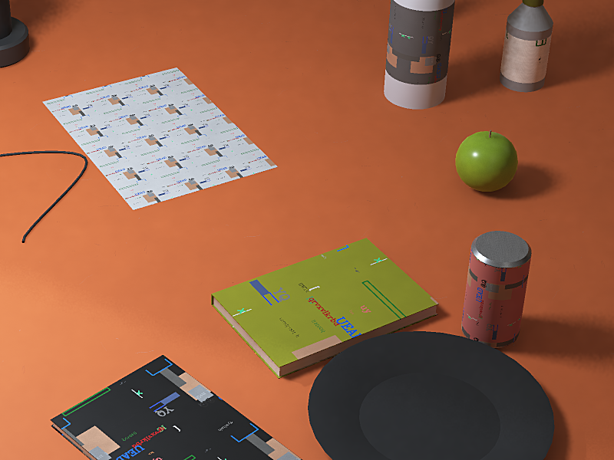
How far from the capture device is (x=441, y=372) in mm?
1584

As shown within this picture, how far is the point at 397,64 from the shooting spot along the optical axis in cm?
201.4

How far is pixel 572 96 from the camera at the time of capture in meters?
2.08

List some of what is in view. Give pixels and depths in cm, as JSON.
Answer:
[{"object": "can", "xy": [496, 288], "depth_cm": 157.2}]

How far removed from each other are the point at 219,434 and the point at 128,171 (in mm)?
515

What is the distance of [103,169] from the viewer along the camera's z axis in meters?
1.89

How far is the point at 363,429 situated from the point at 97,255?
0.43 metres

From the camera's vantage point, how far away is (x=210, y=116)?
2.01 m

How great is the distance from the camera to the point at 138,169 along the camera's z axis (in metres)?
1.89

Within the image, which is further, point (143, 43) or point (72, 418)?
point (143, 43)

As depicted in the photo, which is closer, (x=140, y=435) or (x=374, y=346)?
(x=140, y=435)

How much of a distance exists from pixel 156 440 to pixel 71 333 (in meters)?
0.21

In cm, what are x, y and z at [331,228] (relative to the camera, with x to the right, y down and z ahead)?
(3.1, -0.1, 180.3)

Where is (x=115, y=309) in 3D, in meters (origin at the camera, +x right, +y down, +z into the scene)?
(-0.220, 0.091, 1.661)

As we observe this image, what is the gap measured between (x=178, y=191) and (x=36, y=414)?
1.428 feet

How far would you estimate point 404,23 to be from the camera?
1.97 m

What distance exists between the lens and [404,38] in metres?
1.98

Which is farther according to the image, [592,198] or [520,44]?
[520,44]
